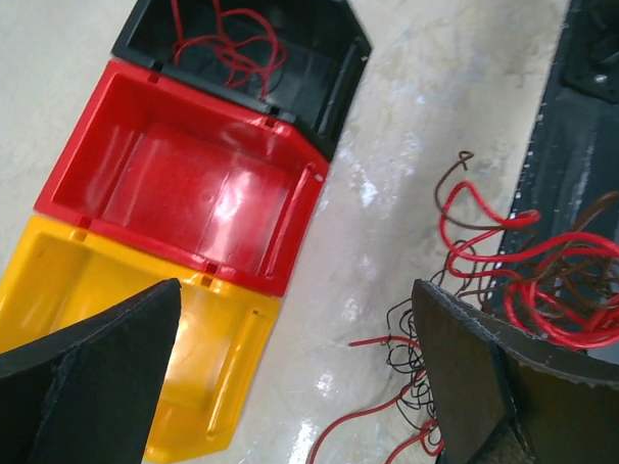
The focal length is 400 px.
1. If you stood where the camera is, facing the same way, which way, left or right, would you turn your head to look straight at the yellow bin seen at [66, 274]?
left
2. If the yellow bin seen at [66, 274] were nudged away from the picture's centre line, which way would it travel, right or left?
left
